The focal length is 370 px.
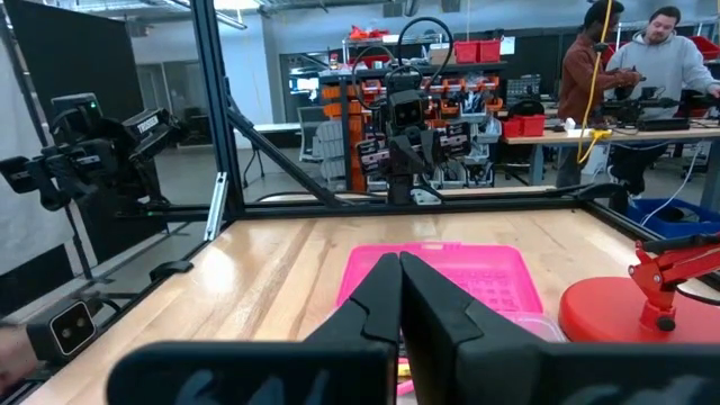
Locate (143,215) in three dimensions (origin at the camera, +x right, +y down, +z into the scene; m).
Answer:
(-0.485, 0.025, 0.802)

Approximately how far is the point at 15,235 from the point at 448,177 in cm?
238.9

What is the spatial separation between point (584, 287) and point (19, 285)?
8.345 feet

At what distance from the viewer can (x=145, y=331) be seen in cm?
42.2

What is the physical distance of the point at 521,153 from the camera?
2.471 metres

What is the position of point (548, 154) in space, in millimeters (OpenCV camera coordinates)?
(1261, -333, 2445)

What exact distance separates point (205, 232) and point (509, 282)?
0.589m

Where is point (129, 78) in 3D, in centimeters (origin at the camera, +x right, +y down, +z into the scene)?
(-160.4, -87.0, 249.3)

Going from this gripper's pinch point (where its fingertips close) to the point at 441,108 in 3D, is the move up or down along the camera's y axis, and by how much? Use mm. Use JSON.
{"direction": "up", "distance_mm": 573}

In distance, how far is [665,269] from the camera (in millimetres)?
312

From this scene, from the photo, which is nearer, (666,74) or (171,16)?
(666,74)

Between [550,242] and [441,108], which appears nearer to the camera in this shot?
[550,242]

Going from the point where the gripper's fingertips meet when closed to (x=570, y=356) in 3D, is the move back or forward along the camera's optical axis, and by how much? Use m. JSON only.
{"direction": "back", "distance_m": 0.075}

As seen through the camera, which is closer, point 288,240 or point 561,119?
point 288,240

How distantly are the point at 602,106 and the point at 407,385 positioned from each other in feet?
8.571

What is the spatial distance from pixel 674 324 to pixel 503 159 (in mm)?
2349

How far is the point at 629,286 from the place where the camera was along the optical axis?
1.306 feet

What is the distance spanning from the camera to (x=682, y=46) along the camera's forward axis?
236.4cm

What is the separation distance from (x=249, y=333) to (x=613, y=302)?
392 millimetres

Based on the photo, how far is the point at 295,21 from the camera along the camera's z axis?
432.6 cm

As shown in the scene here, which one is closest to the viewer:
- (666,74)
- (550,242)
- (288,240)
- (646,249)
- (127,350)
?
(646,249)

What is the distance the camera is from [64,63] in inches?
78.25

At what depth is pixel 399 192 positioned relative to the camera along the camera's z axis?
75.0 cm

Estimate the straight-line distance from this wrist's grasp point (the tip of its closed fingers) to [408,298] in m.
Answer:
0.024

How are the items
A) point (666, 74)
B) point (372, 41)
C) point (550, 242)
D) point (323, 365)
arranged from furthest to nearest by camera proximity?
point (372, 41) > point (666, 74) > point (550, 242) > point (323, 365)

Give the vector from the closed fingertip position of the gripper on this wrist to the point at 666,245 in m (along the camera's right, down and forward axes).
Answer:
(0.248, 0.017, 0.196)

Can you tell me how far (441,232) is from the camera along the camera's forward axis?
0.655m
